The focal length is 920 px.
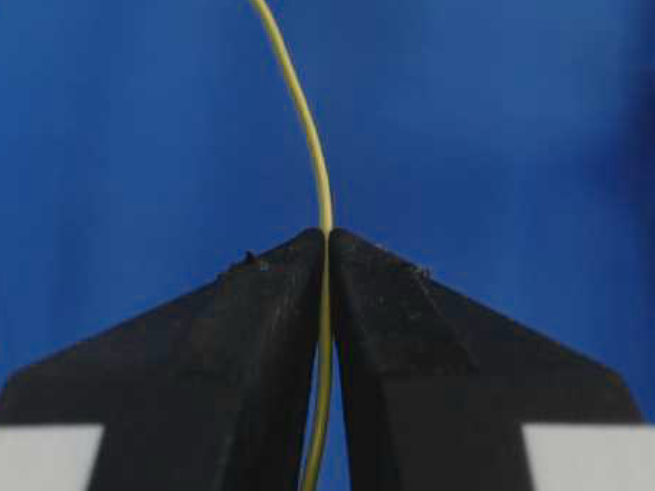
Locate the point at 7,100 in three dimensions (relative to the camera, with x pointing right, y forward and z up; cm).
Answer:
(-10.4, 29.5, 4.7)

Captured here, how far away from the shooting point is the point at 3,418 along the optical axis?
73 mm

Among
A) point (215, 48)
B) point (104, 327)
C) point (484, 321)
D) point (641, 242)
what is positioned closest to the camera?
point (484, 321)

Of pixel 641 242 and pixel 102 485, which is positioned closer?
pixel 102 485

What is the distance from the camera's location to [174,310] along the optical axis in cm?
10.1

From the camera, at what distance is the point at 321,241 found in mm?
157

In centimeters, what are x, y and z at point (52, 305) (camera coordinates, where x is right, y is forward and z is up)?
(-8.7, 28.8, -1.9)

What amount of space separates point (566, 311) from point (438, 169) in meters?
0.076

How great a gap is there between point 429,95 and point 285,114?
0.062 meters

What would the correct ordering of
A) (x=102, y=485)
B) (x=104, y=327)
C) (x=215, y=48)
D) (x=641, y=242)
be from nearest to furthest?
1. (x=102, y=485)
2. (x=104, y=327)
3. (x=215, y=48)
4. (x=641, y=242)

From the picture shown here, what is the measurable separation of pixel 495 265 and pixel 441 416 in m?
0.286

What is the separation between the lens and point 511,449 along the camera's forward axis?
70mm

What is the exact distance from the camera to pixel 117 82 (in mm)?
313

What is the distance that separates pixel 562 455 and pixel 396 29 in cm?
30.9

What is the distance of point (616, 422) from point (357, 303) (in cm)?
4.2

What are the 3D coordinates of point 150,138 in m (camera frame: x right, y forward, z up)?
(-0.061, 0.313, 0.037)

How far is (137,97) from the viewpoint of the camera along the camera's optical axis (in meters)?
0.315

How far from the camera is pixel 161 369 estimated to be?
7.9 cm

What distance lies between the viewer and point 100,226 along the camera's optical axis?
0.985 ft

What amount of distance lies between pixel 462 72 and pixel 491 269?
81 millimetres

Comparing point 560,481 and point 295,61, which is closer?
point 560,481

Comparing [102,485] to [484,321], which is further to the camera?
[484,321]

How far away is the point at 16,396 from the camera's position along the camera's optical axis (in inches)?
2.95
